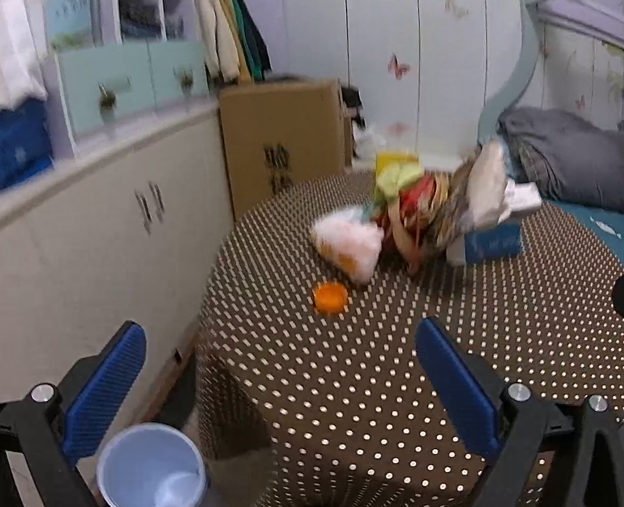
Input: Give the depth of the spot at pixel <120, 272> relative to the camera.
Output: 74.5 centimetres
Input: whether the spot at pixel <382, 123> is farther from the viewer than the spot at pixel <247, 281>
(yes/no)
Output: yes
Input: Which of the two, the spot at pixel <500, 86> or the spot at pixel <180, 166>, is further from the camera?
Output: the spot at pixel <500, 86>
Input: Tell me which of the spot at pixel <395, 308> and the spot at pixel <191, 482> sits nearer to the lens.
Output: the spot at pixel <395, 308>
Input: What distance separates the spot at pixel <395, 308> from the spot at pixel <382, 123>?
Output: 165.7 centimetres
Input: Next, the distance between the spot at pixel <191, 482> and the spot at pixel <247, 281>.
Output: 68.1 centimetres
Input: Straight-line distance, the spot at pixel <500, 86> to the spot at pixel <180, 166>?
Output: 171.0 centimetres
